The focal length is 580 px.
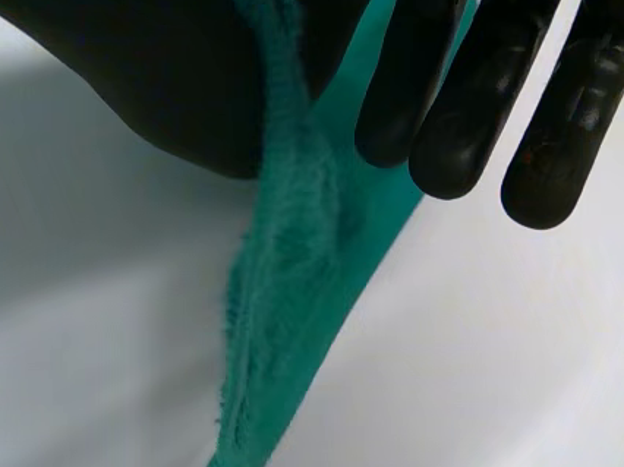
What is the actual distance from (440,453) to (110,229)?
0.169 metres

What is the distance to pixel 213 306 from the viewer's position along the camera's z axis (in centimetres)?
20.8

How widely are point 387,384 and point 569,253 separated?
163 mm

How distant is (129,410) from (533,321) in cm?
21.5

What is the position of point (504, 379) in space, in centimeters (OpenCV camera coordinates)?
(9.7, 7.4, 28.7)

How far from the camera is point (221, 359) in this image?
8.13 inches

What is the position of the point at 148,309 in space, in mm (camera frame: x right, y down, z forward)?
(-53, 25, 196)

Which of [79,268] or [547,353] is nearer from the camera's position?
[79,268]

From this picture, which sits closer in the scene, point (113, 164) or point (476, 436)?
point (113, 164)

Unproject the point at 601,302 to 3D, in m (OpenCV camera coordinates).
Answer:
(0.182, 0.043, 0.349)

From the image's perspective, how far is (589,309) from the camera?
0.341 metres

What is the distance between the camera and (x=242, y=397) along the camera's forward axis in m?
0.201

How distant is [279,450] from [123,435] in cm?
5.7

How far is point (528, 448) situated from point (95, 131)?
0.816 ft

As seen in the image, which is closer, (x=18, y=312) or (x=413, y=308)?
(x=18, y=312)

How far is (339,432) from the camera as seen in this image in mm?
228

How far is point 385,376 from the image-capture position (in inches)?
9.65

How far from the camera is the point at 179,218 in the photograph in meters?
0.208

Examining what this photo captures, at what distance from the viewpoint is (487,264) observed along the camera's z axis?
29.6 centimetres

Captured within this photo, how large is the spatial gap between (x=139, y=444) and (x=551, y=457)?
0.713 feet

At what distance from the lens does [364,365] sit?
0.240m
